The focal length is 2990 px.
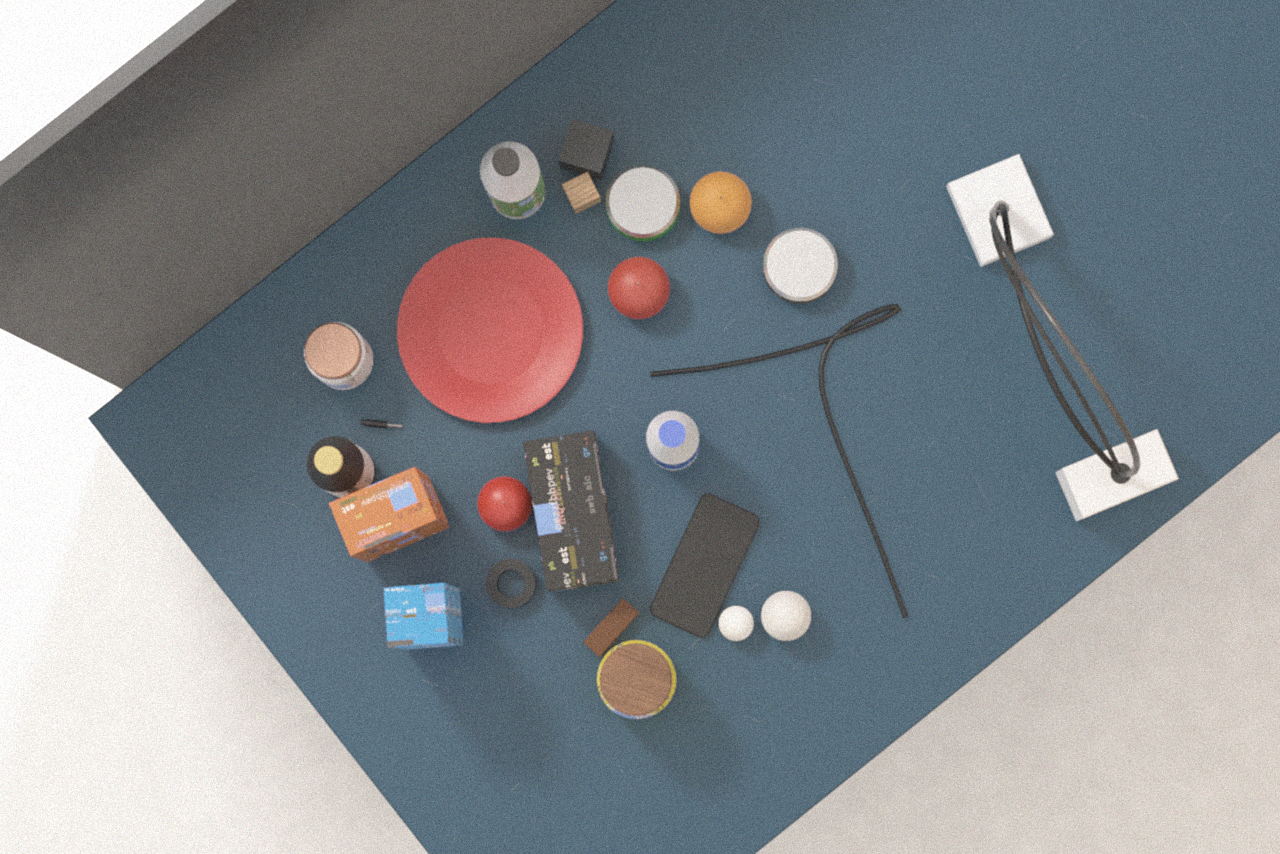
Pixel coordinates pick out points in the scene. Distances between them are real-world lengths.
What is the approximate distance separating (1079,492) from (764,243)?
0.463 meters

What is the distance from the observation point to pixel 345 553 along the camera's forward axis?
3.444 m

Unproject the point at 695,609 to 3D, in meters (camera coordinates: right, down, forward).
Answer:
(0.063, 0.209, 3.421)

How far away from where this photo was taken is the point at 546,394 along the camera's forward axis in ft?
11.272

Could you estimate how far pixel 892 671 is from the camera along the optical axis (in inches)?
134.58

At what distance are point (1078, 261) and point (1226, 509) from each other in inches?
31.54

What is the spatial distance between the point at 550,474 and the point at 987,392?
514mm

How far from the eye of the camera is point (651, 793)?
3.413 metres

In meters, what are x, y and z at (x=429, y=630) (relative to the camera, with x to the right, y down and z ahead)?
(-0.227, 0.220, 3.230)

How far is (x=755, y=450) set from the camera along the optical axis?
344.3cm

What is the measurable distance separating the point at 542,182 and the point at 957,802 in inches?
46.66

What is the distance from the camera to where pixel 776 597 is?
3.384 metres

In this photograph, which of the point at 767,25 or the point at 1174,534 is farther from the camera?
the point at 1174,534

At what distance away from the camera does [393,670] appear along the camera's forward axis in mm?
3431

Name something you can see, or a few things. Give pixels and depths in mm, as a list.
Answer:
- box (423,616): 3232 mm

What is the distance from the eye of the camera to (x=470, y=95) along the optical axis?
4063 mm

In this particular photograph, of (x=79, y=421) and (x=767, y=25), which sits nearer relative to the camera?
(x=767, y=25)
